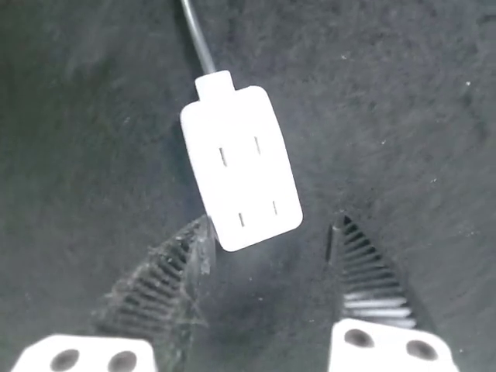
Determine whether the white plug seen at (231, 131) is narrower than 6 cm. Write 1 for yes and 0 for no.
1
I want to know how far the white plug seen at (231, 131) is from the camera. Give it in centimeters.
It's about 11.7 cm away.
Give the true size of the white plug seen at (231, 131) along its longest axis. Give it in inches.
About 2.3 in.
